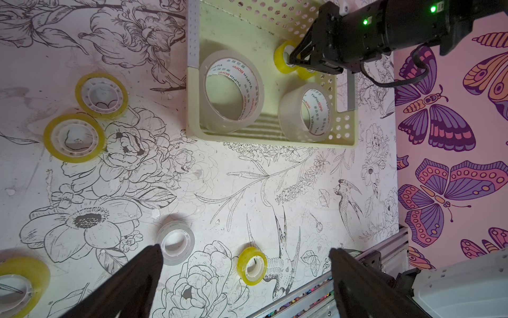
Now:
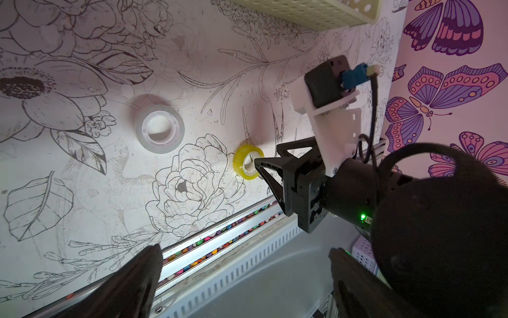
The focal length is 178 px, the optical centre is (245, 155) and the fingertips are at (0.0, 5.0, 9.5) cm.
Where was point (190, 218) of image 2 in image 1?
out of view
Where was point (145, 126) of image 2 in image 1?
[164, 241]
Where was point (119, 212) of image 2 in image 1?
out of view
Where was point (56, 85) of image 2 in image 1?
[109, 216]
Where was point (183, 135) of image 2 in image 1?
[193, 245]
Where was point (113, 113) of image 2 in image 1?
[142, 231]
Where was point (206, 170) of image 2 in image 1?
[211, 275]
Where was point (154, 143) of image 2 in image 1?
[168, 255]
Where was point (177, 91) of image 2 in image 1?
[192, 208]
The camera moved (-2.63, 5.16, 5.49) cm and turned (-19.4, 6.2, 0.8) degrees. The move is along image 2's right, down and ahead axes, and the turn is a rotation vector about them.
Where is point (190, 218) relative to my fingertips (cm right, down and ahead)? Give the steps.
In image 1: out of view, so can't triangulate
Estimated depth ≈ 24.5 cm
Right of the camera ≈ -7.5 cm
Down from the camera ≈ 8.0 cm
Offset = (right, down, depth) - fingertips = (-7.5, 8.0, 24.5) - (0.0, 5.0, 9.5) = (-7.5, 3.0, 15.0) cm
Between the fingers? no
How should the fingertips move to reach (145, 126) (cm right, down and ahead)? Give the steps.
In image 1: (164, 241)
Lens distortion: small, but non-square pixels can throw off triangulation
Estimated depth ≈ 18.2 cm
Right of the camera ≈ -10.2 cm
Down from the camera ≈ -2.8 cm
Offset = (right, down, depth) - fingertips = (-10.2, -2.8, 18.2) - (0.0, 5.0, 9.5) = (-10.2, -7.8, 8.7) cm
Between the fingers? no
